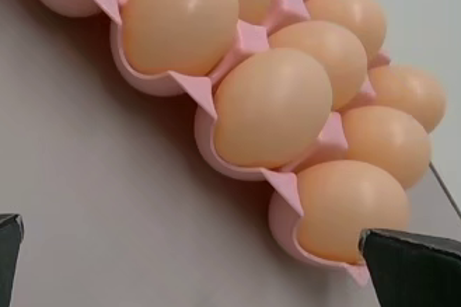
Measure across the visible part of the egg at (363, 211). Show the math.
Real size ≈ 3.8 cm
Edge pixels: (303, 211), (408, 211)
Size in the image = 408 - 303 = 105 px
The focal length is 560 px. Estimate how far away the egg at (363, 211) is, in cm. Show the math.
Depth = focal length × real size / size in the image = 560 × 3.8 / 105 = 20.3 cm
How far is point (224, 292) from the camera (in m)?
0.193
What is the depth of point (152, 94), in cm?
20.3
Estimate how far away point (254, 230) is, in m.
0.216
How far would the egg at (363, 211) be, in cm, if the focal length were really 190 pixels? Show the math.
Depth = focal length × real size / size in the image = 190 × 3.8 / 105 = 6.9 cm
